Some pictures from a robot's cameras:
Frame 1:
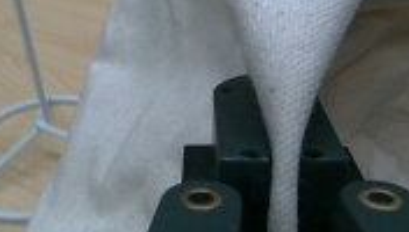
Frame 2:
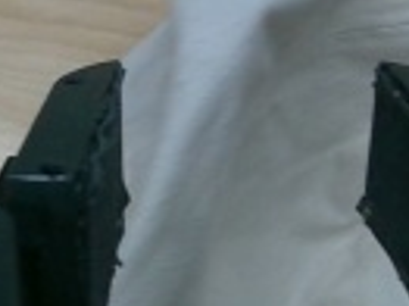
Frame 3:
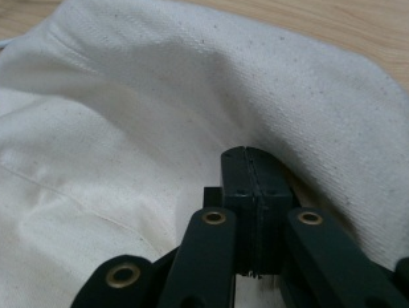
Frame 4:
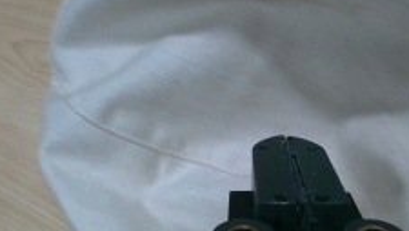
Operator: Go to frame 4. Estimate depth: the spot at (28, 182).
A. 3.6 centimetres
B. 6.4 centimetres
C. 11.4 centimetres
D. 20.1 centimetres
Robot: D. 20.1 centimetres
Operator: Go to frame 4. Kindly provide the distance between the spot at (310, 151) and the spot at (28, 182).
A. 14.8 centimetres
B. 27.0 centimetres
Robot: A. 14.8 centimetres
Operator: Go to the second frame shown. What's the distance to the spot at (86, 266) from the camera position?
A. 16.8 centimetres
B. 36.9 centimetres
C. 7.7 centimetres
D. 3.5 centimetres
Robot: C. 7.7 centimetres
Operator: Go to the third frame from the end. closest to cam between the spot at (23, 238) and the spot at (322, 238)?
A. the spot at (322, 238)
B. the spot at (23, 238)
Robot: B. the spot at (23, 238)
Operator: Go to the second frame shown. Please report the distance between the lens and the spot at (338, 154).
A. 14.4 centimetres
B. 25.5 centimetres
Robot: B. 25.5 centimetres
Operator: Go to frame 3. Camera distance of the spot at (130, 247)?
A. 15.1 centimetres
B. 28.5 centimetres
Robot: A. 15.1 centimetres
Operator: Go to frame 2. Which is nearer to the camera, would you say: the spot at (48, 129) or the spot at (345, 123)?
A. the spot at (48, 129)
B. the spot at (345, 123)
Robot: A. the spot at (48, 129)
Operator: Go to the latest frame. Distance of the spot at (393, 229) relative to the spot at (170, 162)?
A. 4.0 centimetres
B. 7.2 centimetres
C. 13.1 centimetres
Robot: C. 13.1 centimetres
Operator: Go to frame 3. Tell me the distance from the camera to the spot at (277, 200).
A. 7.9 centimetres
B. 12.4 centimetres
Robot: A. 7.9 centimetres
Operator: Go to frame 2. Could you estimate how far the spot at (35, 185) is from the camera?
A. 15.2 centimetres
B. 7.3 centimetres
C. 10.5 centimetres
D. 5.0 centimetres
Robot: B. 7.3 centimetres
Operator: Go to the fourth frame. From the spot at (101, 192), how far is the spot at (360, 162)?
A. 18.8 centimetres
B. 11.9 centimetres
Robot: B. 11.9 centimetres
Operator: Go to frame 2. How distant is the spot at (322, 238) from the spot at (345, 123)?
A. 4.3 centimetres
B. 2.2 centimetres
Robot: A. 4.3 centimetres
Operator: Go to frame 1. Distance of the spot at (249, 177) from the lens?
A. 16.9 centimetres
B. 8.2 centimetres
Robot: B. 8.2 centimetres
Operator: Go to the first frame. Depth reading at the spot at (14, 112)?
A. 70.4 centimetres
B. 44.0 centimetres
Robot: B. 44.0 centimetres
